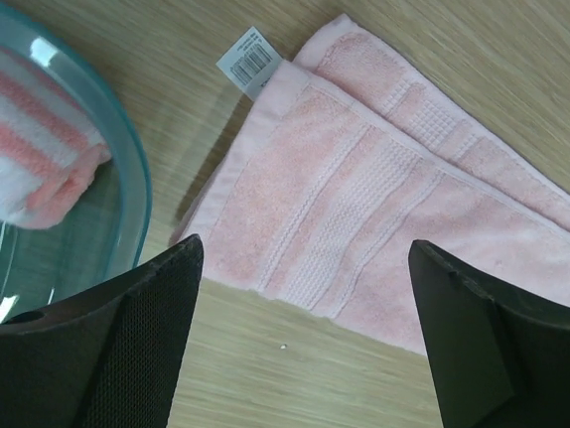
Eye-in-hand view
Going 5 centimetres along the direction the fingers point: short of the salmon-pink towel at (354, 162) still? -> yes
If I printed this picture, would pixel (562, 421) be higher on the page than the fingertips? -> No.
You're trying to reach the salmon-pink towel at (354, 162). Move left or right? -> It's right for the salmon-pink towel at (354, 162).
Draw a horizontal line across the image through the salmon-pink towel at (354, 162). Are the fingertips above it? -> No.
